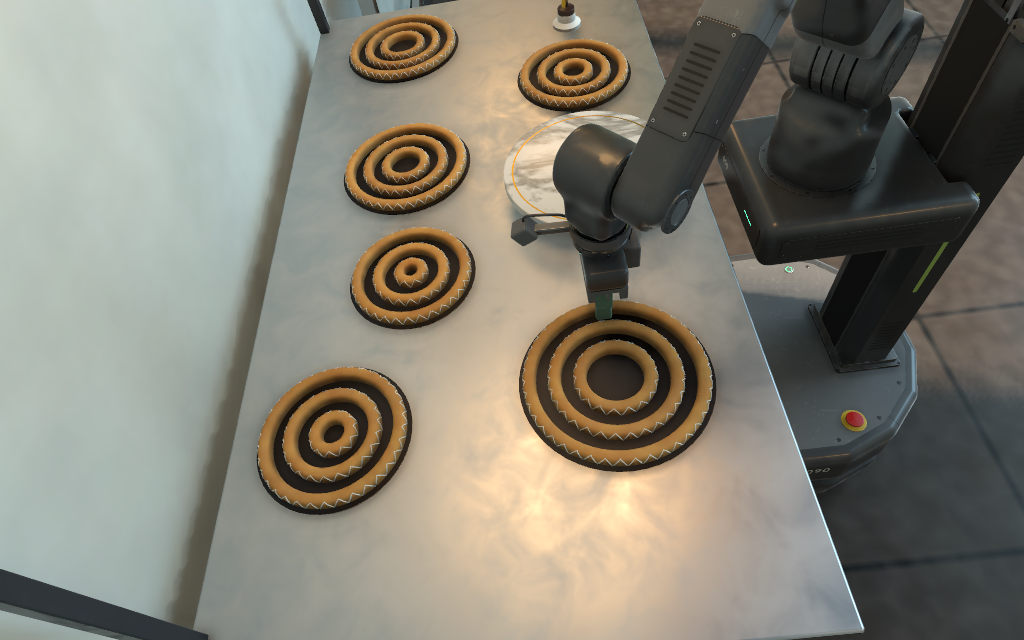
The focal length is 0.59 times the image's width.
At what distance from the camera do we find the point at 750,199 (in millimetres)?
938

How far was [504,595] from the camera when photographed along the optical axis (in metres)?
0.642

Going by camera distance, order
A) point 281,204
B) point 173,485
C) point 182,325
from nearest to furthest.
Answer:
point 173,485
point 182,325
point 281,204

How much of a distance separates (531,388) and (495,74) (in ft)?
2.299

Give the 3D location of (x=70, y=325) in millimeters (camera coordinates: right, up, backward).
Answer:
(-445, -6, -624)

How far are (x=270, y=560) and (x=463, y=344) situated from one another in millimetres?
342

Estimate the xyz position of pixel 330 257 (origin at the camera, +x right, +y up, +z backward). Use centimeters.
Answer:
(-28.1, 9.7, -95.8)

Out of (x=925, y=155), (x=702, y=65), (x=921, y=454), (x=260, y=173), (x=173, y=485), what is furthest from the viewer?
(x=921, y=454)

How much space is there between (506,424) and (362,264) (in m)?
0.340

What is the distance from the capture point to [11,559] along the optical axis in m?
0.526

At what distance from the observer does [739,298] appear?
2.682 feet

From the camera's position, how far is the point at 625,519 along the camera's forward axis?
0.671 metres

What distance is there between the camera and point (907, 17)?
730 mm

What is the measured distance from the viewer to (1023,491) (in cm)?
136.3

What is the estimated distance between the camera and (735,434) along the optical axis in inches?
27.96

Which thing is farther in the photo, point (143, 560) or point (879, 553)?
point (879, 553)

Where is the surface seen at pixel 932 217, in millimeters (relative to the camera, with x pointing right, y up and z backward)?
(595, 145, -876)

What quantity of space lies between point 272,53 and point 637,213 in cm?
97.6

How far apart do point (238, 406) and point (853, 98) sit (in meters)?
0.947

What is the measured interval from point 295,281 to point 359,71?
0.529 meters

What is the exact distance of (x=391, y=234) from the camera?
94.4 centimetres

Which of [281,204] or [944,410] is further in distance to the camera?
[944,410]

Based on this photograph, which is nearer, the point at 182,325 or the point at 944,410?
the point at 182,325
